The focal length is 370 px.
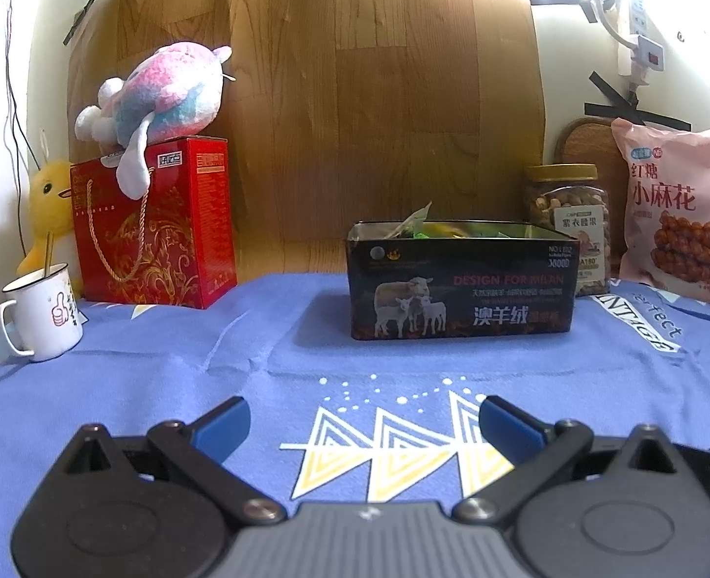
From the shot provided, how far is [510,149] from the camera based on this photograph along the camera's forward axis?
0.425 metres

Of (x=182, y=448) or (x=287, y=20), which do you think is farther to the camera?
(x=287, y=20)

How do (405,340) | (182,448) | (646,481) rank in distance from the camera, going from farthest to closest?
(405,340) > (182,448) > (646,481)

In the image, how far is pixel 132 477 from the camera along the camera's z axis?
6.0 cm

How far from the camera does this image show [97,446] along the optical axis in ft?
0.230

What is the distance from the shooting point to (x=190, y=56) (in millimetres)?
337

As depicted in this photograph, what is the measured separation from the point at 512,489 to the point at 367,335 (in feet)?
0.807

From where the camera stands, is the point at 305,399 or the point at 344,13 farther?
the point at 344,13

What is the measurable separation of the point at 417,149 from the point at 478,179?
90mm

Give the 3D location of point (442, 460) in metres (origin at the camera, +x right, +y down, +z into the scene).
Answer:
(0.045, 0.088, 0.170)

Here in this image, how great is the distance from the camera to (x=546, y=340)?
0.281 meters

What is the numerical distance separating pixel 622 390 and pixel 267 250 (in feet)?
1.506

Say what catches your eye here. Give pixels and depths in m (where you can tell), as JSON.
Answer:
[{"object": "pink snack bag", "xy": [678, 222]}, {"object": "red gift box", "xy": [154, 222], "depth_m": 0.374}, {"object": "nut jar", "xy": [568, 222], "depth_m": 0.357}, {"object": "black tin", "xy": [460, 286], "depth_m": 0.289}]

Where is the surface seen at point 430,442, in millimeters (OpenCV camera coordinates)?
(41, 83, 185)

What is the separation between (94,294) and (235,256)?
0.716 ft

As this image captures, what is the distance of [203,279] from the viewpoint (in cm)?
39.9

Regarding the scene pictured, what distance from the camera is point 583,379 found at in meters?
0.215

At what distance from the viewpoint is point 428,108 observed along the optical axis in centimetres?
42.0
